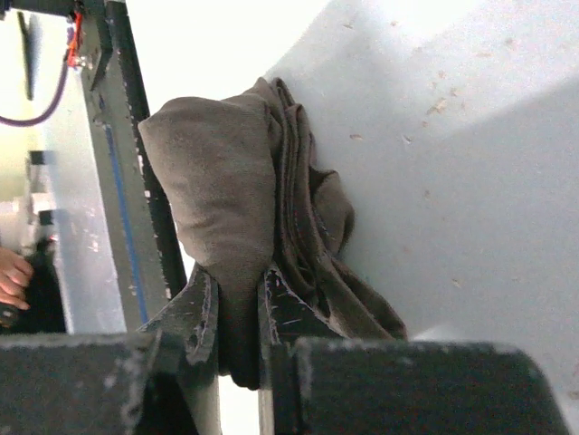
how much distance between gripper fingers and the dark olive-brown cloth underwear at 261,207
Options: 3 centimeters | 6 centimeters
3 centimeters
